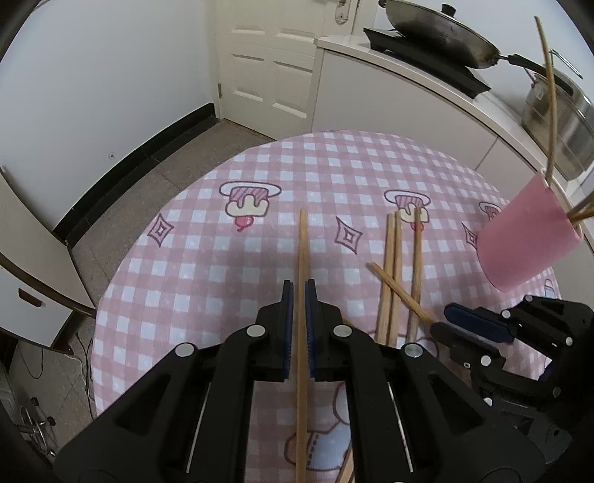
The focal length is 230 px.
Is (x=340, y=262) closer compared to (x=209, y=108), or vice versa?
(x=340, y=262)

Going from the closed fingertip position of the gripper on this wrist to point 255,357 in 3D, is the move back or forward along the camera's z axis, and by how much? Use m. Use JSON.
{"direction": "back", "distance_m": 0.062}

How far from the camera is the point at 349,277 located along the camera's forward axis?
0.159 metres

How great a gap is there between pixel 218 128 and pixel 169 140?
0.346m

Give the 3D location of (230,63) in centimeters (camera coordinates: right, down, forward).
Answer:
(-39.6, -96.4, 103.7)

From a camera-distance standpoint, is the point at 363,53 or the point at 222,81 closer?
the point at 363,53

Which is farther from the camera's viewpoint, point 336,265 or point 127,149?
point 127,149

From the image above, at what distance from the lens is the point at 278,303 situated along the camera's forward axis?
9.8cm

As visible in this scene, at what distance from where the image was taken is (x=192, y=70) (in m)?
1.045

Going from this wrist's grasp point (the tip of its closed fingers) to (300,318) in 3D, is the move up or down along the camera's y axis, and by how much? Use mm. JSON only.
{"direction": "down", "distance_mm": 21}

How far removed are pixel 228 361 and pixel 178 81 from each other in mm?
1506

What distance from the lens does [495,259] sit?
156 millimetres

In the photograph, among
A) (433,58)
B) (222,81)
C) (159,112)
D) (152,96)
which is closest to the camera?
(433,58)

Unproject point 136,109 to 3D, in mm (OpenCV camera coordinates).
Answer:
(-904, -667, 904)

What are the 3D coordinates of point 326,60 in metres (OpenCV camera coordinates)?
(0.056, -0.341, 0.371)

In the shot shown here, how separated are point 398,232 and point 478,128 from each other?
1.051 feet

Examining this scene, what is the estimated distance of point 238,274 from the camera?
152 millimetres

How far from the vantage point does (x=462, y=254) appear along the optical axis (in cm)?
17.8

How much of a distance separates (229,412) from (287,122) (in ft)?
4.280

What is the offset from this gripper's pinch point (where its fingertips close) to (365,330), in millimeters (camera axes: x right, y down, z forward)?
(45, 33, 8)

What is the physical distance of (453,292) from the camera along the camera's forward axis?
0.157m

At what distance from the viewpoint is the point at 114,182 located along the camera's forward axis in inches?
39.99

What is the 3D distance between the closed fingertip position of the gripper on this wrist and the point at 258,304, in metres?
0.032

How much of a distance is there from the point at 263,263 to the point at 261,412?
0.102 meters

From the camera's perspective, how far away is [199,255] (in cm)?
15.7

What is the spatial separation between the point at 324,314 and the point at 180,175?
4.129 feet

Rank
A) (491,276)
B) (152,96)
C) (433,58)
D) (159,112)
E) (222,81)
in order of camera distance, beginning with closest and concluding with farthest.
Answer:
(491,276)
(433,58)
(152,96)
(159,112)
(222,81)
